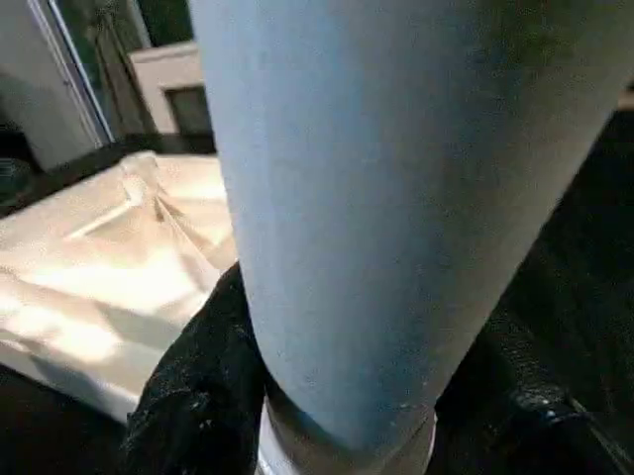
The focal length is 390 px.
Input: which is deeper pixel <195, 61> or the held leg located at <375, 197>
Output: pixel <195, 61>
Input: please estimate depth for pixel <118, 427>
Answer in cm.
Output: 23.2
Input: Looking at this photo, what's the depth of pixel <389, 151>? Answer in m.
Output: 0.041
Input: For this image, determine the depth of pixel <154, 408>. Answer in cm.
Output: 6.6
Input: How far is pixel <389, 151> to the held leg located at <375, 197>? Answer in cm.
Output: 0.6
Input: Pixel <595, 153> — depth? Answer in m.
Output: 0.477
